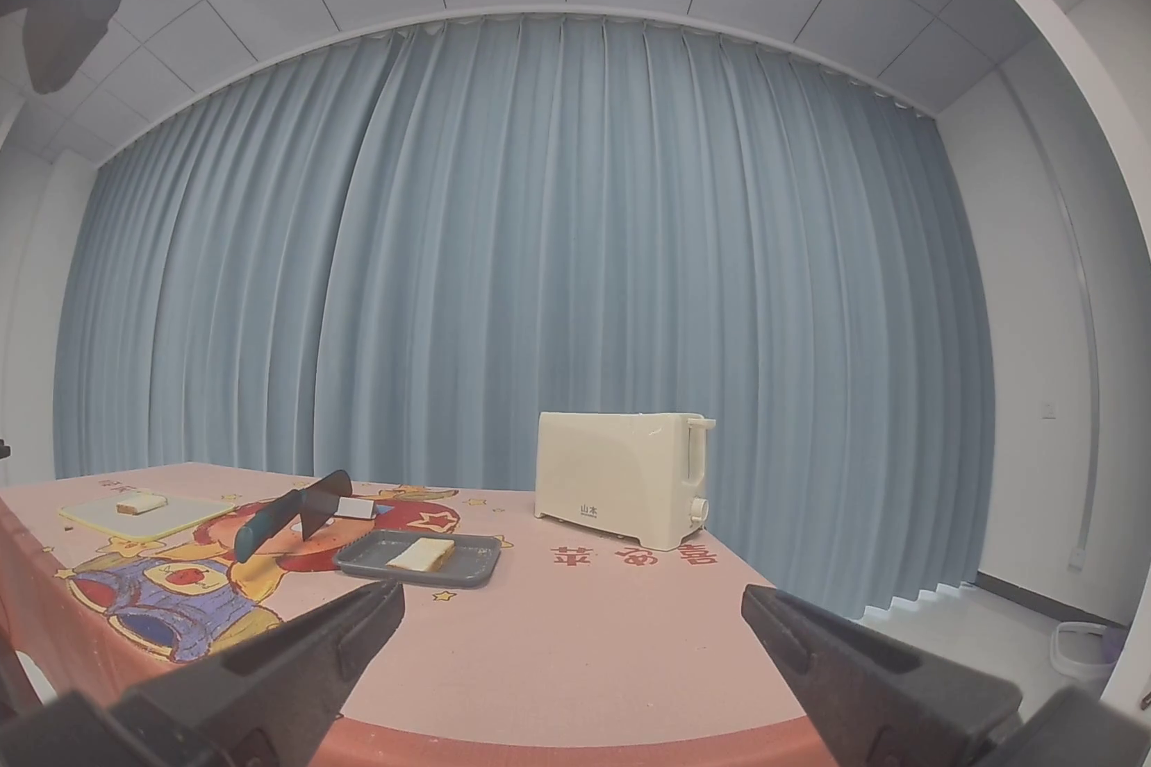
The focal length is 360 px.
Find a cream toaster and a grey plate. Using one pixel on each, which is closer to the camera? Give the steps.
Cream toaster: at (628, 476), depth ≈ 43.0 cm
Grey plate: at (467, 568), depth ≈ 32.9 cm
Compare the depths: 32.9 < 43.0
Answer: grey plate
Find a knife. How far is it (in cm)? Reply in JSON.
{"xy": [314, 506], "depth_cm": 37.7}
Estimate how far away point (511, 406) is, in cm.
120.8
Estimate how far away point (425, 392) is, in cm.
118.6
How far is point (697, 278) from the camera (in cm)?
123.3
